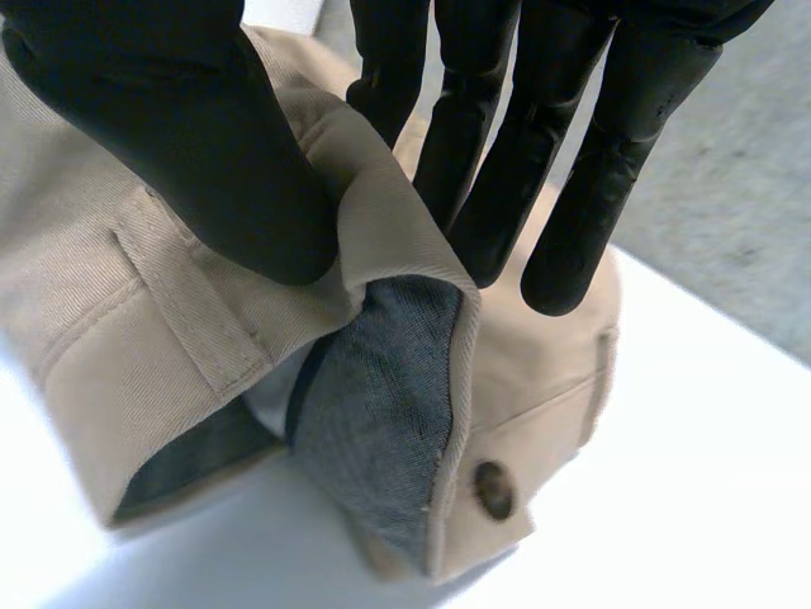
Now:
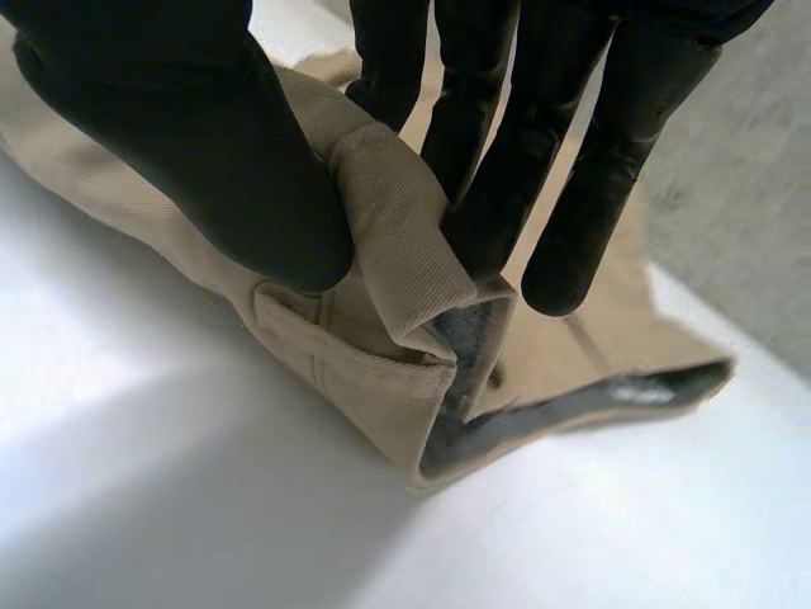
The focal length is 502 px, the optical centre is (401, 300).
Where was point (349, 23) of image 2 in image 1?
hidden
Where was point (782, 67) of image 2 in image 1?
out of view
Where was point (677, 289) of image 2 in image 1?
[759, 343]
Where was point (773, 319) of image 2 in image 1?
out of view
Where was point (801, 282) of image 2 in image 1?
out of view
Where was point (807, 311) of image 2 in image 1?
out of view
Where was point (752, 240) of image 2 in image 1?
out of view
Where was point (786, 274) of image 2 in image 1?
out of view
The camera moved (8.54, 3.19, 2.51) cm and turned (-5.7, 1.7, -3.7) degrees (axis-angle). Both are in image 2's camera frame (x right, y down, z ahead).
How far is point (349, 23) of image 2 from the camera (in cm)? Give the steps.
In image 1: hidden, so can't triangulate
Depth ≈ 77.5 cm
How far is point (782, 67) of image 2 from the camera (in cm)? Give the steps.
In image 1: out of view, so can't triangulate
Depth ≈ 50.7 cm
